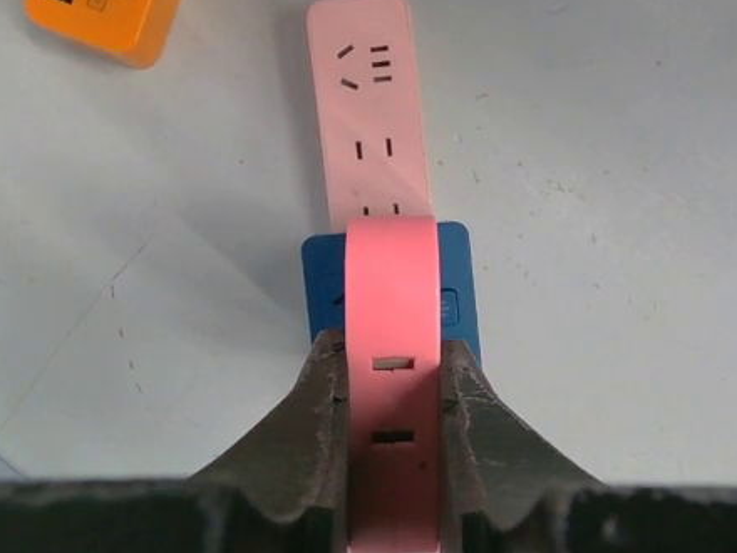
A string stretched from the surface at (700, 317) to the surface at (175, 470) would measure 10.3 inches.
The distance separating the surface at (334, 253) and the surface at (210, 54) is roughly 5.4 inches.
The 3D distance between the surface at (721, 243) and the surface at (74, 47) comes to 12.4 inches.
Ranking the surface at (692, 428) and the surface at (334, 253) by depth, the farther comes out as the surface at (692, 428).
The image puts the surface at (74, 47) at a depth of 13.1 inches.
